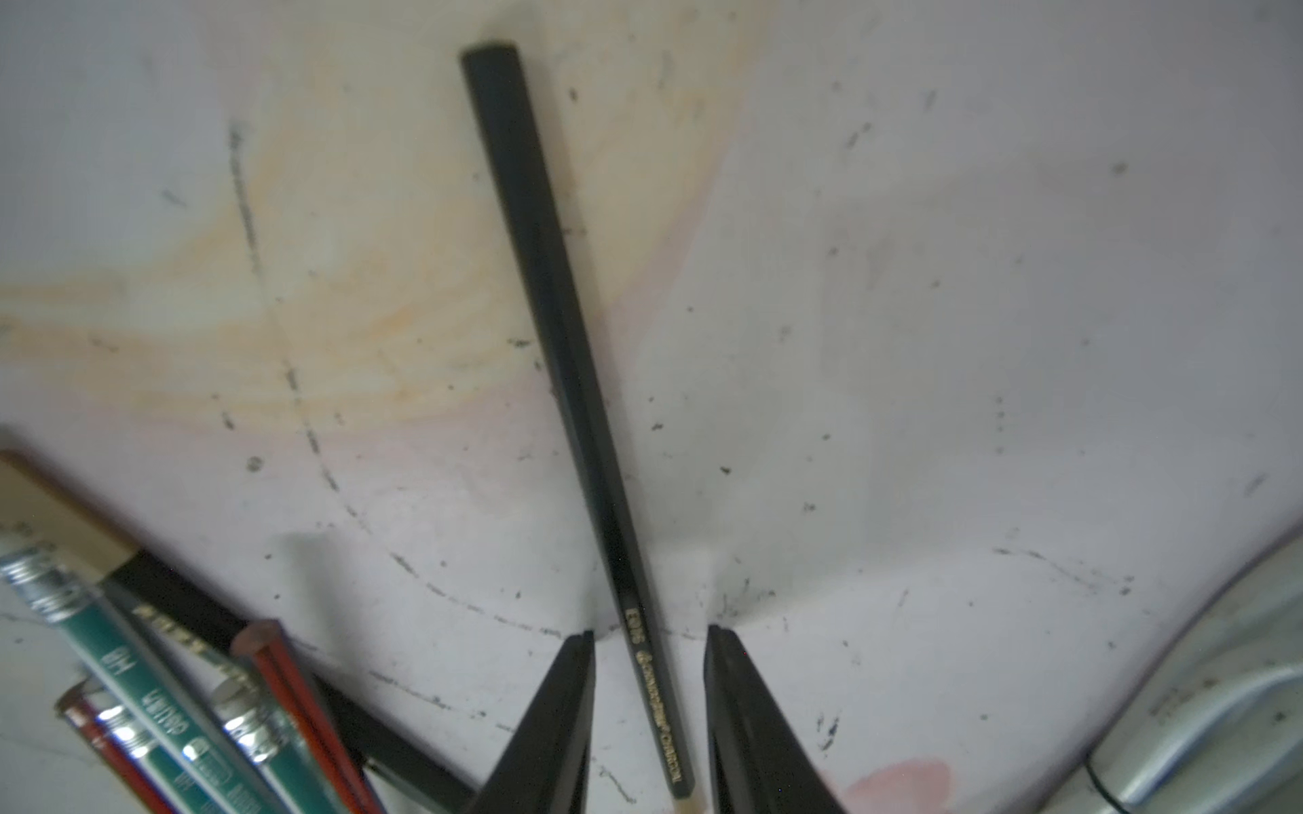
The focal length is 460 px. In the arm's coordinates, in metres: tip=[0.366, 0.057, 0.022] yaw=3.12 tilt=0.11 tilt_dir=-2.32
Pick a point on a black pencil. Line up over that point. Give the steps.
Black pencil: pixel (491, 63)
Spot straight below the gripper: (647, 649)
Offset right in the image ≈ -0.020 m
Offset up in the image ≈ 0.098 m
Image right, in the arm's axes = (cos(yaw), sin(yaw)) = (cos(3.12), sin(3.12)) = (-1.000, 0.022)
Image up, in the arm's axes = (-sin(yaw), cos(yaw)) = (-0.022, -1.000)
Move = offset right · image right + offset up · image up = -0.020 · (-1.000, 0.022) + 0.098 · (-0.022, -1.000) = (0.018, -0.098) m
Goal = tip + move = (0.366, 0.057) + (0.018, -0.098) = (0.384, -0.041) m
Distance to move = √(0.018² + (-0.098)²) = 0.100 m
Lined up already (within 0.02 m)? 0.100 ≥ 0.02, so no
